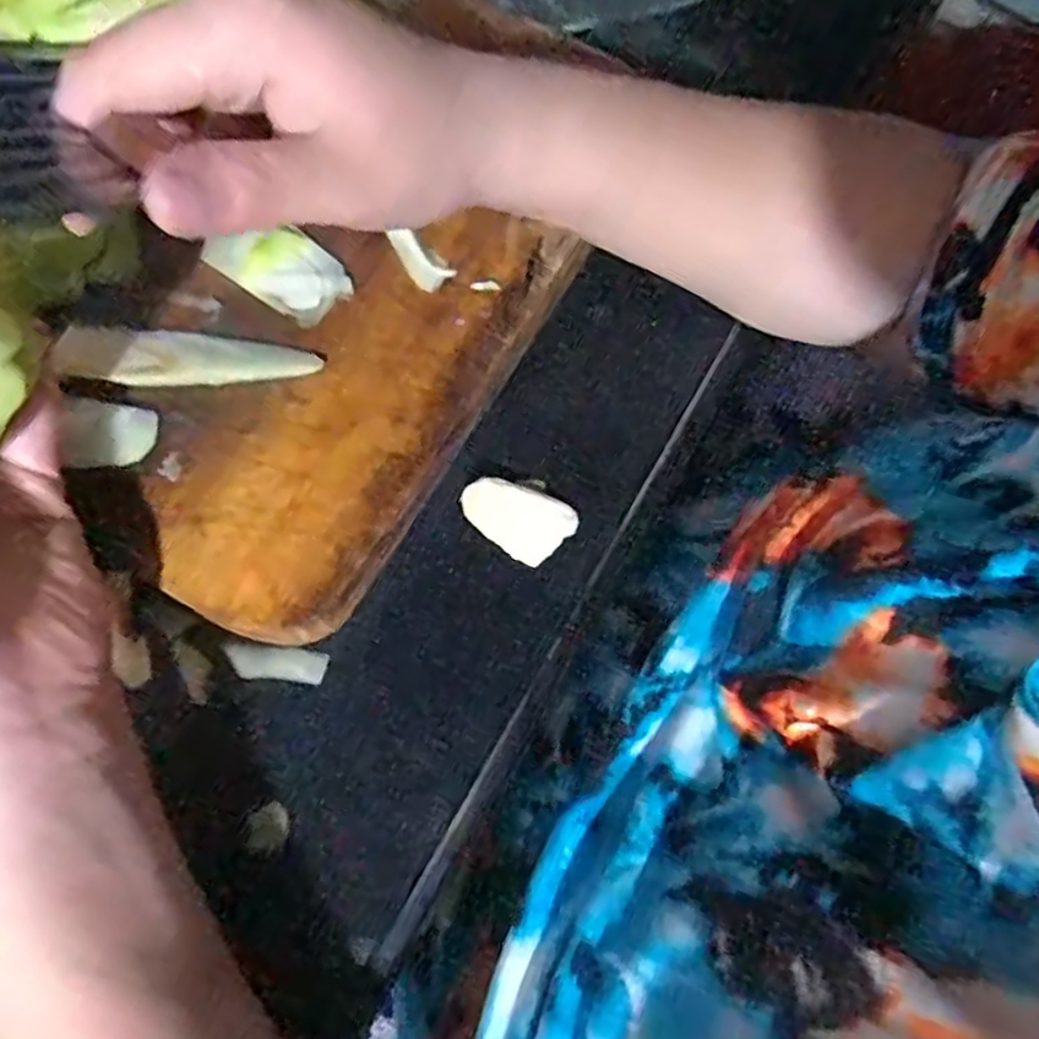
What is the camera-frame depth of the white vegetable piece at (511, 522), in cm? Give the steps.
Edge pixels: (461, 492), (563, 543)
Actual span across the line of sight ≈ 4.4 cm
Apparent span = √((563 − 461)² + (543 − 492)²) = 114 px
Focal length ≈ 810 px
Distance = focal length × actual span / apparent span = 810 × 4.4 / 114 = 31.3 cm
